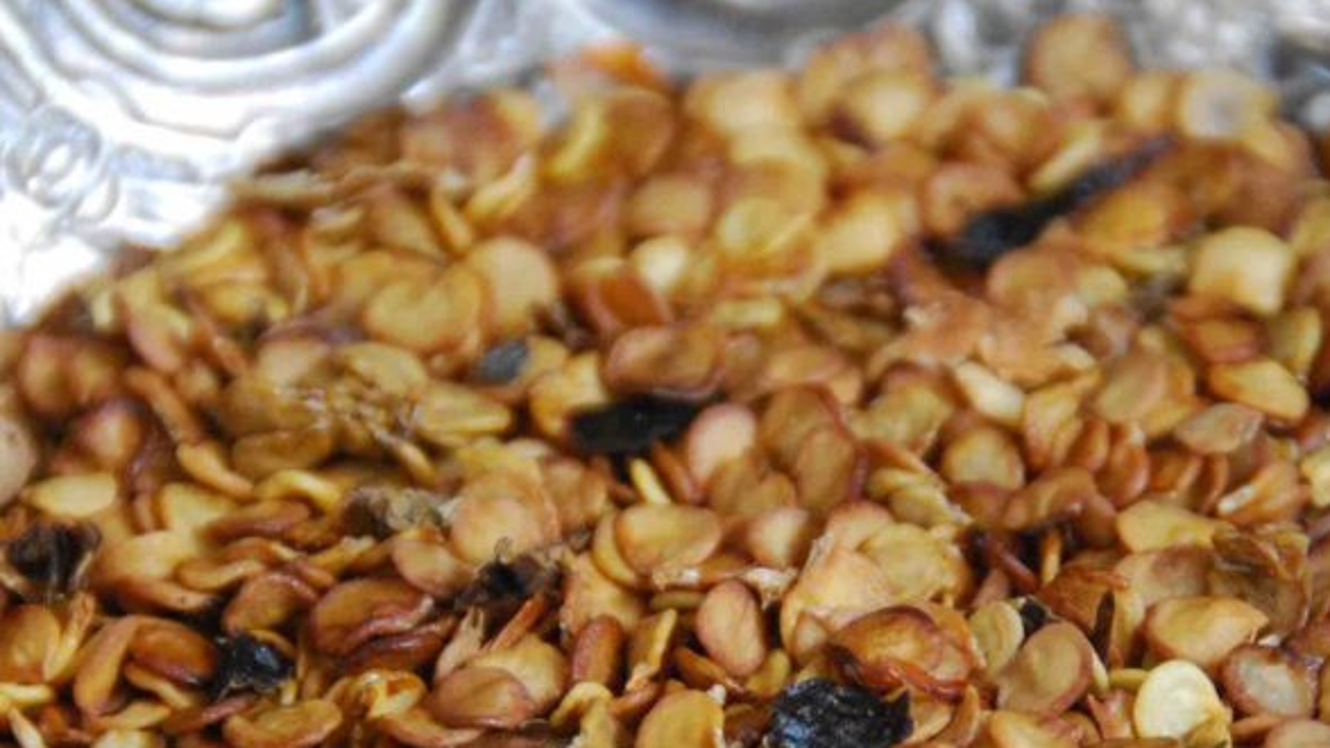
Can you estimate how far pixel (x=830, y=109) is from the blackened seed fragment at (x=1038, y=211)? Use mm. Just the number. 13
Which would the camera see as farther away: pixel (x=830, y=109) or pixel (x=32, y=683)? pixel (x=830, y=109)
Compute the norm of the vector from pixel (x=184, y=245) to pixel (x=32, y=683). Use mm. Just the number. 28
